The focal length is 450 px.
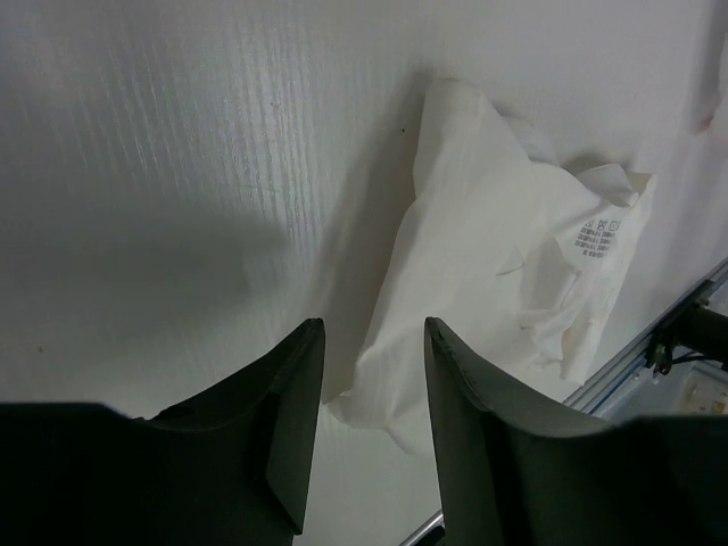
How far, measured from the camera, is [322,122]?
5.84 inches

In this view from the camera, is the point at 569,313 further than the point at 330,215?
Yes

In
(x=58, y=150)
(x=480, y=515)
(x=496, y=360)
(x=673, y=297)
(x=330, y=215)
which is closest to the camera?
(x=480, y=515)

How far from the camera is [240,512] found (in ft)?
0.225

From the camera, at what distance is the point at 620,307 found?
1.461ft

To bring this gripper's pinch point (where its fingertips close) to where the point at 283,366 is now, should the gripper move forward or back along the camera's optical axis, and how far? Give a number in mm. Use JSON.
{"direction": "back", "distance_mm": 48}

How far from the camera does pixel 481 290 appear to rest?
21.1cm

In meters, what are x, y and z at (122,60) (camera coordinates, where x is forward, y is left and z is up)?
(0.107, 0.060, 0.052)

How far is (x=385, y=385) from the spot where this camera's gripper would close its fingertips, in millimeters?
46

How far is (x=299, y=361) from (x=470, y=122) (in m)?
0.109

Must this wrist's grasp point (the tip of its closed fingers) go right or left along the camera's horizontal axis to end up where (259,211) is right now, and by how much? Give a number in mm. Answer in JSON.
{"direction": "left", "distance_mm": 37}

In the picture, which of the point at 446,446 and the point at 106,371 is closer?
the point at 446,446

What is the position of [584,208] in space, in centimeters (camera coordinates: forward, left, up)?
(22.6, -11.0, 3.3)

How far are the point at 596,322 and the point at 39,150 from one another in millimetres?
318

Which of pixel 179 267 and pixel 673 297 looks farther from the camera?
pixel 673 297

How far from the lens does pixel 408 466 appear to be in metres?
0.288

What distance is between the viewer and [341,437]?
227 mm

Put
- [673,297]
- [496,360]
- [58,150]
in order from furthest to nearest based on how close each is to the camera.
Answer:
[673,297]
[496,360]
[58,150]

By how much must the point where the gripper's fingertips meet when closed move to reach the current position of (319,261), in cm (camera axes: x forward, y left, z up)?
(2.2, 2.0, 2.4)

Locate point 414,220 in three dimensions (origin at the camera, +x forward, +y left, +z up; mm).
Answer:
(168, -17, 20)

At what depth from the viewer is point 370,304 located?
20.0 cm

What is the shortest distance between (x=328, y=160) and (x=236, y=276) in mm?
51

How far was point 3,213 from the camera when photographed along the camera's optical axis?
0.104m

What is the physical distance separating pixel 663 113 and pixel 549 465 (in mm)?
367

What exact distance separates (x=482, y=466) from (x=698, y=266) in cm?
69.1

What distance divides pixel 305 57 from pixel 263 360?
0.302 feet

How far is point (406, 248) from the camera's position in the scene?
0.170 metres
